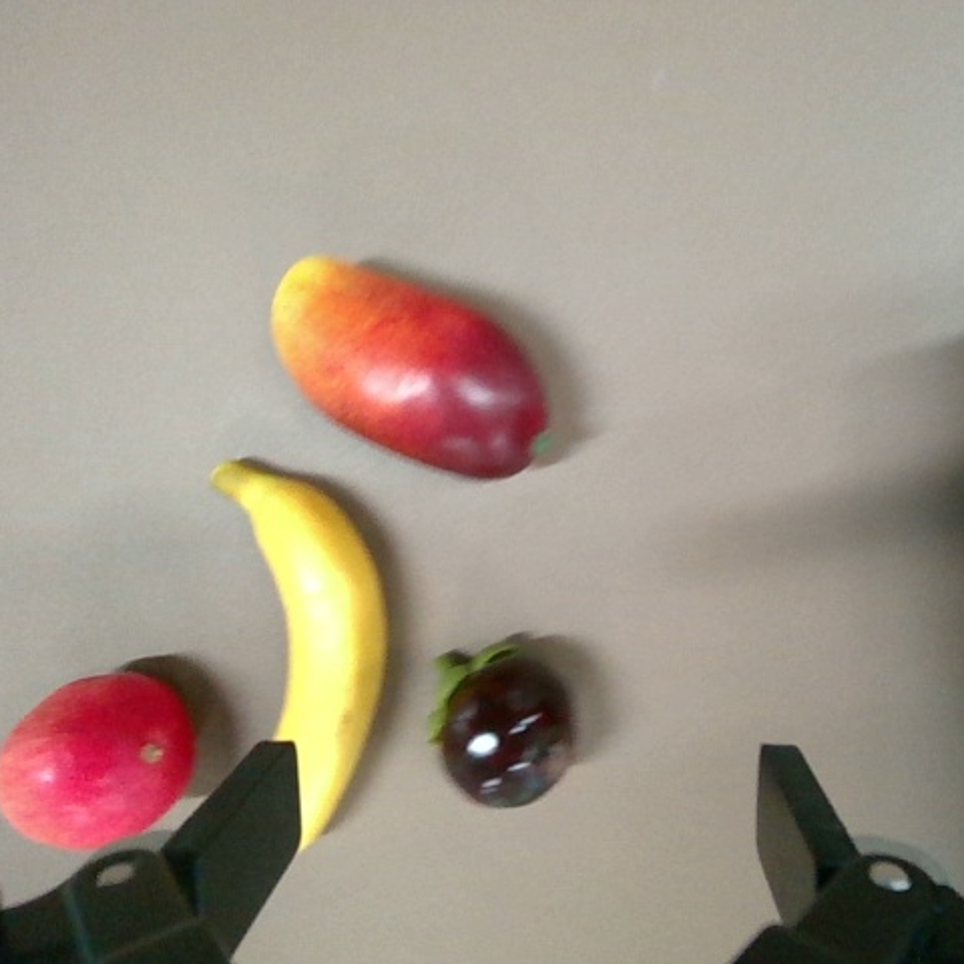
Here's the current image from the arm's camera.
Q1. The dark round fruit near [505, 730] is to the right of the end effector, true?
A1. no

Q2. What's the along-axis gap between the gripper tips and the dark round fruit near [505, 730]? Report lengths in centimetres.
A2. 13.9 cm

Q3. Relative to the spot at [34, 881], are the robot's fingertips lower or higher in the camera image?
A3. higher

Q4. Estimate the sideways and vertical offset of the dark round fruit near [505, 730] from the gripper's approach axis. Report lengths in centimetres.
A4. left by 1.8 cm / down by 4.4 cm

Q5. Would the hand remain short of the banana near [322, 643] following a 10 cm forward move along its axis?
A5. yes

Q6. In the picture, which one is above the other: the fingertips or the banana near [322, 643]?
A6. the banana near [322, 643]

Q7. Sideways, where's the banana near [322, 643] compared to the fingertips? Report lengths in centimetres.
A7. left by 9.8 cm

